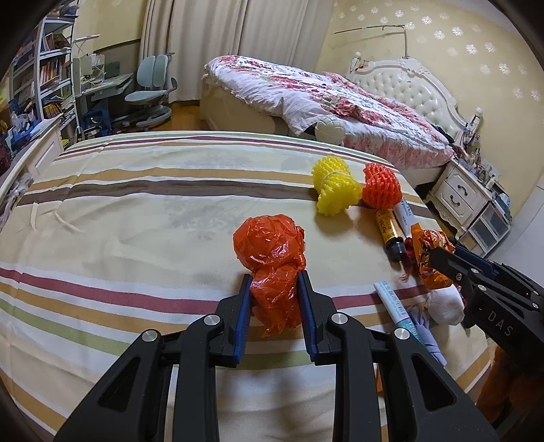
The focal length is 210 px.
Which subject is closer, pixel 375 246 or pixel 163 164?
pixel 375 246

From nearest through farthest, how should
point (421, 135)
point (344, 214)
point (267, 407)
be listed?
point (267, 407) → point (344, 214) → point (421, 135)

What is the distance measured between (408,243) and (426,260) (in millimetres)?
61

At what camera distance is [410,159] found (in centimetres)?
95.9

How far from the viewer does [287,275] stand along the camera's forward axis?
0.112 meters

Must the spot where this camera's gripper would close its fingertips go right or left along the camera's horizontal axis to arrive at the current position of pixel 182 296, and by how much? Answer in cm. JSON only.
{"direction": "left", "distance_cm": 7.1}

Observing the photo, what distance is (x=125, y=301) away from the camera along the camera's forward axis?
126 mm

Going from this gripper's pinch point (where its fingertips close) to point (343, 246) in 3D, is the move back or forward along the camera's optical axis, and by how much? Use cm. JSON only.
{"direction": "forward", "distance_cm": 7.9}

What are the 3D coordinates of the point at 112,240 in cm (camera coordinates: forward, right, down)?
(15.7, -15.8, 1.1)

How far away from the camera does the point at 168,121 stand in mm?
1814

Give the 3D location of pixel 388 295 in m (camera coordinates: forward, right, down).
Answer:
(0.160, 0.102, 0.060)

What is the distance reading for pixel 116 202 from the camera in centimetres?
18.9

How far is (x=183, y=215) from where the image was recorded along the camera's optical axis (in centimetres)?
19.7

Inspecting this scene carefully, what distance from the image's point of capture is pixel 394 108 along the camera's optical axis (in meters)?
1.486

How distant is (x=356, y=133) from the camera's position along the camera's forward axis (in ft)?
2.103

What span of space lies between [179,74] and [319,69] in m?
2.083

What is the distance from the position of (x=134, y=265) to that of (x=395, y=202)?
28.3cm

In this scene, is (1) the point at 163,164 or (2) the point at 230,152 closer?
(1) the point at 163,164

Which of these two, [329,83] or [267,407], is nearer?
[267,407]

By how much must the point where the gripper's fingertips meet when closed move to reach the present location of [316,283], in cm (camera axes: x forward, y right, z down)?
(4.4, 3.6, 1.3)

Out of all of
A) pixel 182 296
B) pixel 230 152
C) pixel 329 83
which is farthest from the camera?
pixel 329 83

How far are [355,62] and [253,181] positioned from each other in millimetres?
3144

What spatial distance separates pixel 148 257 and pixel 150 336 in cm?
11.5

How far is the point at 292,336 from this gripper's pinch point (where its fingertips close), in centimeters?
4.8

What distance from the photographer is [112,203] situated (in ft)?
0.611

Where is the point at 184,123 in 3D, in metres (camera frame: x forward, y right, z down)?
(1.820, -0.934, -1.094)

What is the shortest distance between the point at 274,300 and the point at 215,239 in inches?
4.03
